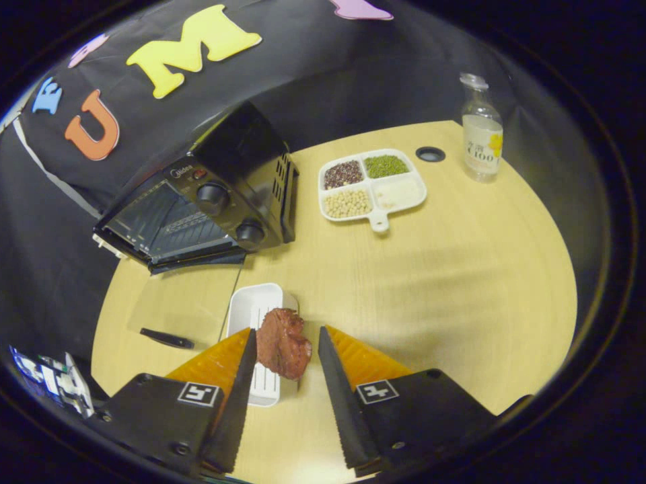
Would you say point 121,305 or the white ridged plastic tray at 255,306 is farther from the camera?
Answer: Point 121,305.
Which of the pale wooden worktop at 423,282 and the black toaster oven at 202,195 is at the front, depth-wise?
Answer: The black toaster oven.
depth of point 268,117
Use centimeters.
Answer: 46.3 centimeters.
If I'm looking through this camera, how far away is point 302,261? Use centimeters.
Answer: 29.0 centimeters.
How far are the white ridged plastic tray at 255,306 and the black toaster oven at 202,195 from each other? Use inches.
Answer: 6.3 inches.
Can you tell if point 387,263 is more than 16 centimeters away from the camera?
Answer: Yep.
